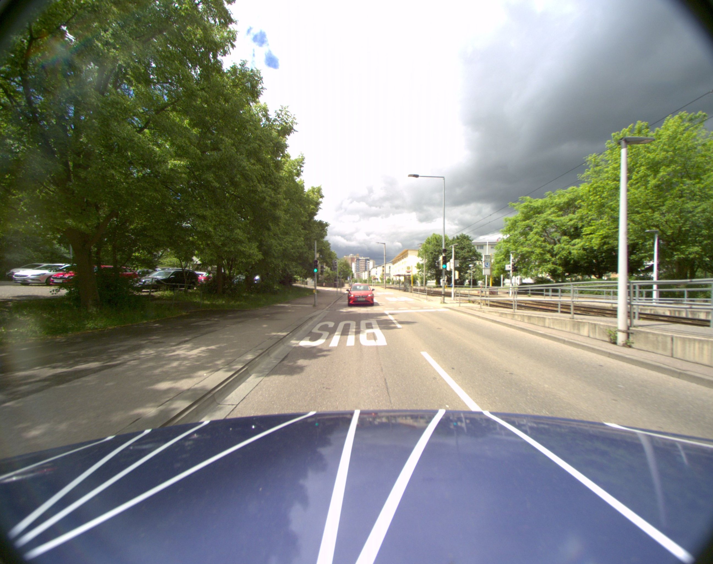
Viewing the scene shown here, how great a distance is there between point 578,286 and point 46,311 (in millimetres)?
31592

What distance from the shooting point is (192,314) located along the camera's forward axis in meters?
11.6

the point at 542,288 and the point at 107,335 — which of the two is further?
the point at 542,288

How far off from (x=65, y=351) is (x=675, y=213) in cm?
2521

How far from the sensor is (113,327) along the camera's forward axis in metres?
8.00

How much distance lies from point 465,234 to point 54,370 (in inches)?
2347

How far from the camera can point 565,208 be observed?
1025 inches

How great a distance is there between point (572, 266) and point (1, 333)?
3683cm

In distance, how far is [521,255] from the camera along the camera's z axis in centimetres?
2472

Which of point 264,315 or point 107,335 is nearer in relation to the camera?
point 107,335

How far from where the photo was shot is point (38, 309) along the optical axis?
8155mm

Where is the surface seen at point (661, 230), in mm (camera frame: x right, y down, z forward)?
(19079, -3391, 15726)

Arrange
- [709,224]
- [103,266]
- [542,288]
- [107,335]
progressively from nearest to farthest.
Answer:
[107,335] → [103,266] → [709,224] → [542,288]

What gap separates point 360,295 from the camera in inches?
666

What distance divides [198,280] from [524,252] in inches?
1118

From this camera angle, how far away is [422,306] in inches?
687

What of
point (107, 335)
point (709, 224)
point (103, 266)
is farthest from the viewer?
point (709, 224)

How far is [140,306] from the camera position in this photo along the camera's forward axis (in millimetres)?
10644

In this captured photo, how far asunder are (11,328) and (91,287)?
230cm

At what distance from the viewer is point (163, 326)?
8.69 meters

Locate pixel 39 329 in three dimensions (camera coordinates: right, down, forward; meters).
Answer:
(-8.73, 1.23, 6.87)

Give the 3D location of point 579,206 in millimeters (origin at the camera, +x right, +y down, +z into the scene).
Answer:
(22279, -7820, 25202)

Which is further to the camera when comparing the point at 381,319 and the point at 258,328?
the point at 381,319
